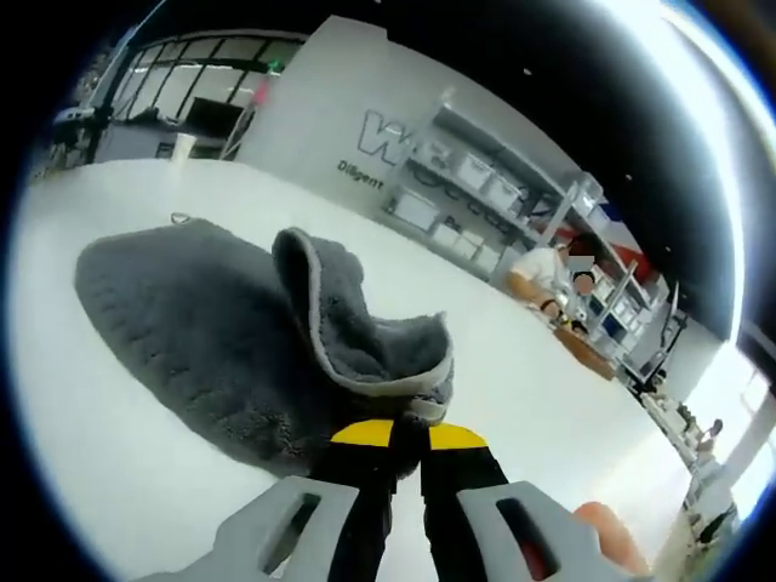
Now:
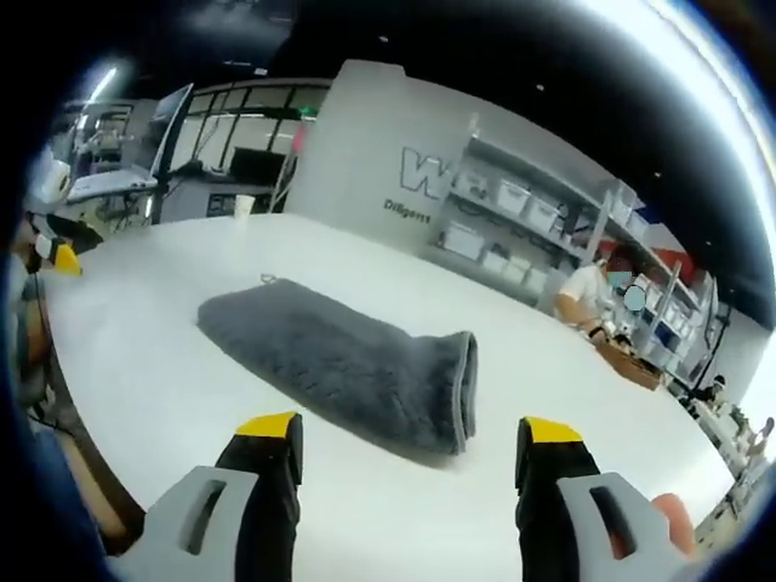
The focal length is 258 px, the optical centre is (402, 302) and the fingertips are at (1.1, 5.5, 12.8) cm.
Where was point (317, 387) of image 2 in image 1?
[184, 376]
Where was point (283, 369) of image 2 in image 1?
[141, 341]
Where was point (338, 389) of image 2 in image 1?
[218, 385]
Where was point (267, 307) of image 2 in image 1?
[164, 252]
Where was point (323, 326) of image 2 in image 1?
[225, 280]
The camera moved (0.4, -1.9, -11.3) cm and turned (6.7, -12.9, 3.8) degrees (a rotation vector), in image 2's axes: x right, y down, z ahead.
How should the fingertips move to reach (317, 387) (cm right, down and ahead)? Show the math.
Match in image 1: (184, 376)
Lens distortion: too large to triangulate
Estimated depth ≈ 22.5 cm
Right of the camera ≈ -8.1 cm
Down from the camera ≈ 8.0 cm
Offset = (right, down, depth) - fingertips = (-8.1, 8.0, 22.5) - (1.1, 5.5, 12.8) = (-9.2, 2.5, 9.7) cm
Would closing now pinch that exact spot? no
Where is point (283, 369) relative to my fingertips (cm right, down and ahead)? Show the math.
Match in image 1: (141, 341)
Lens distortion: too large to triangulate
Estimated depth ≈ 22.9 cm
Right of the camera ≈ -11.8 cm
Down from the camera ≈ 6.6 cm
Offset = (right, down, depth) - fingertips = (-11.8, 6.6, 22.9) - (1.1, 5.5, 12.8) = (-12.9, 1.1, 10.1) cm
Would closing now pinch that exact spot? no
